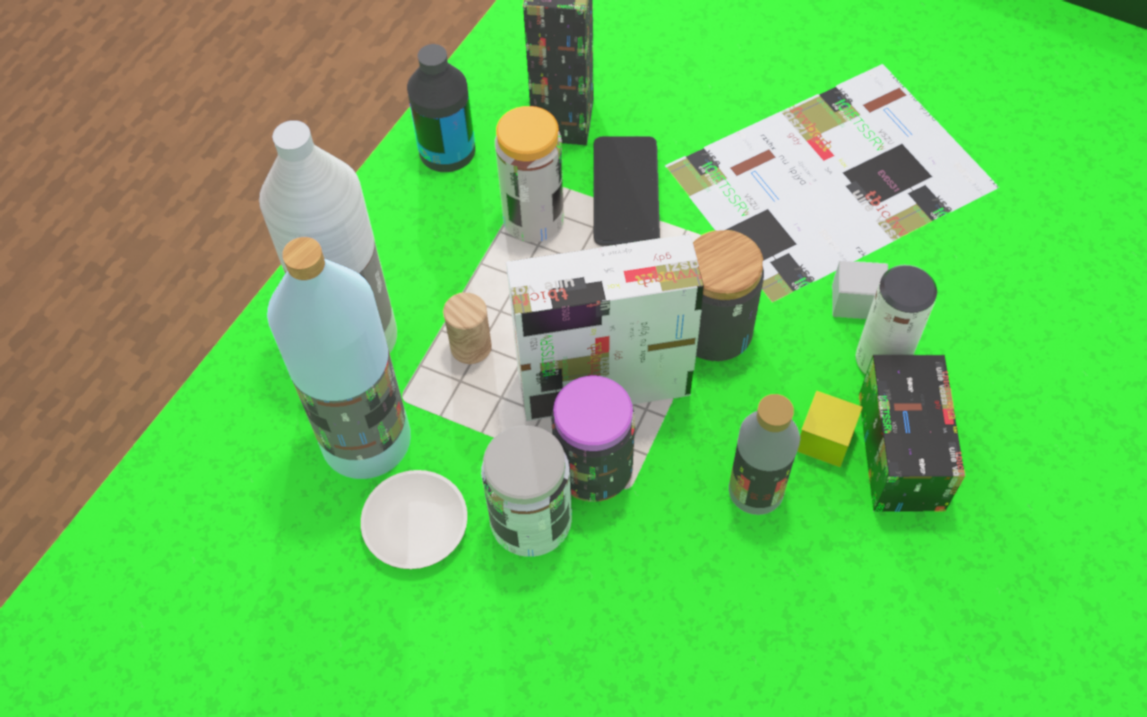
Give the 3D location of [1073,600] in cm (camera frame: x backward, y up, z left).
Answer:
(-115.4, -21.8, -45.1)

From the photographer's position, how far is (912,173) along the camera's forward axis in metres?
1.41

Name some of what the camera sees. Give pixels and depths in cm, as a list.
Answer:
- block (856, 288): 127.5 cm
- bottle (441, 112): 133.5 cm

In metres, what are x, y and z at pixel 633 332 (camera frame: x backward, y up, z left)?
(-1.148, 0.023, -0.053)

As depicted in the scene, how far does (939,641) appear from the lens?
1.14 metres

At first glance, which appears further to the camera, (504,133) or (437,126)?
(437,126)

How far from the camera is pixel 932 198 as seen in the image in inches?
54.67

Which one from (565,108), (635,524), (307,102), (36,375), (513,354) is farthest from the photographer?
(307,102)

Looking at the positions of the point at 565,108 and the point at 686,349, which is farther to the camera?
the point at 565,108

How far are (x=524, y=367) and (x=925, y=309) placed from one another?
0.37 meters

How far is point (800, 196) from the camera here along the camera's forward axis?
1.39 metres

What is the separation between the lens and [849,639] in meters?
1.14

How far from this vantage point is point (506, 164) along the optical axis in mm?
1261

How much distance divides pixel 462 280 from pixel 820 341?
376mm

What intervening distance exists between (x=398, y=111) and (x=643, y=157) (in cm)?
99.1

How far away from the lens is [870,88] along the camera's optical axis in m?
1.47

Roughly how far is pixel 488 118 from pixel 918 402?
592 millimetres

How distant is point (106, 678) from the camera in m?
1.13
